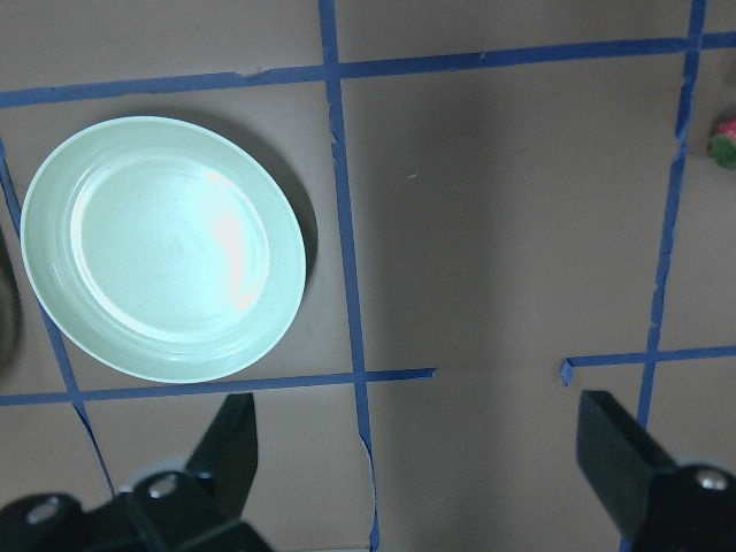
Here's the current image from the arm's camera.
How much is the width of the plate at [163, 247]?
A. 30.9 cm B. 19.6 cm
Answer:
B
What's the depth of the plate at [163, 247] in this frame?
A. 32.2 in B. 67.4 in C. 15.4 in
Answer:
C
